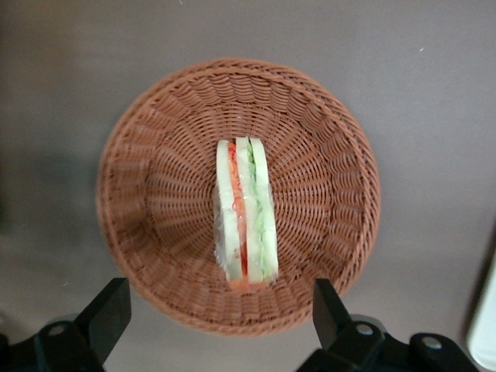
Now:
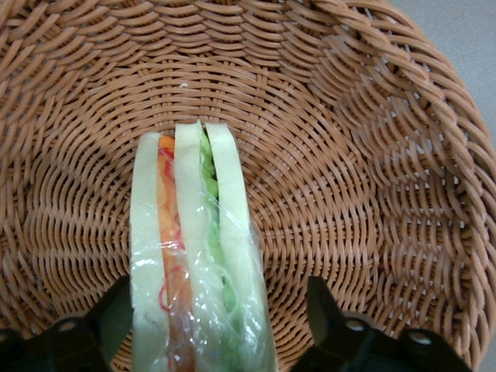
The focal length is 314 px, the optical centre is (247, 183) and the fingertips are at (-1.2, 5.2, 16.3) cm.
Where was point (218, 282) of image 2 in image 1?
[255, 202]
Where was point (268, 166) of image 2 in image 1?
[277, 160]
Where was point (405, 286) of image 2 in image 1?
[341, 226]
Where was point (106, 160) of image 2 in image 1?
[196, 152]
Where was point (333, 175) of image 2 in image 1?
[309, 167]
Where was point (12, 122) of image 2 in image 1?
[150, 129]
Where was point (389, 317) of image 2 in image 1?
[333, 243]
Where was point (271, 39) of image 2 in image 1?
[283, 101]
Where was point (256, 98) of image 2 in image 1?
[273, 127]
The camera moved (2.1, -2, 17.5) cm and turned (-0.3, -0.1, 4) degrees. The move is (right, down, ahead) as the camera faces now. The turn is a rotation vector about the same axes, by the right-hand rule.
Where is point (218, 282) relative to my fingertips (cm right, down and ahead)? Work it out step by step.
In image 1: (255, 202)
Lens distortion: small
Without the rotation = (255, 202) rotated by (0.3, 0.1, -4) degrees = (257, 200)
Parallax in y = 200 - 282 = -82 px
Pixels from centre = 200 - 183 = 17 px
Depth = (focal length * move down - pixels from centre * move ahead) / parallax = (314 * (-2) - 17 * 17.5) / (-82) = (-628 - 297.5) / (-82) = -925.5 / (-82) = 11.3 cm
Right of the camera = (x - centre x) * depth / focal length = (218 - 247) * 11.3 / 314 = -1.0 cm
Down from the camera = (y - centre y) * depth / focal length = (282 - 183) * 11.3 / 314 = 3.6 cm
Offset = (right, down, depth) - fingertips = (-1.0, 3.6, 11.3) - (-1.2, 5.2, 16.3) = (0.2, -1.6, -5.0) cm
Between the fingers? no
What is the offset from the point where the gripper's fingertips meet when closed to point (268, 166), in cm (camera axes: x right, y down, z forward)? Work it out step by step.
In image 1: (277, 160)
Lens distortion: small, but there's too little parallax to triangulate reliably
Depth ≈ 17.5 cm
Right of the camera = (x - centre x) * depth / focal length = (268 - 247) * 17.5 / 314 = 1.2 cm
Down from the camera = (y - centre y) * depth / focal length = (166 - 183) * 17.5 / 314 = -0.9 cm
Offset = (right, down, depth) - fingertips = (1.2, -0.9, 17.5) - (-1.2, 5.2, 16.3) = (2.4, -6.1, 1.2) cm
Between the fingers? no
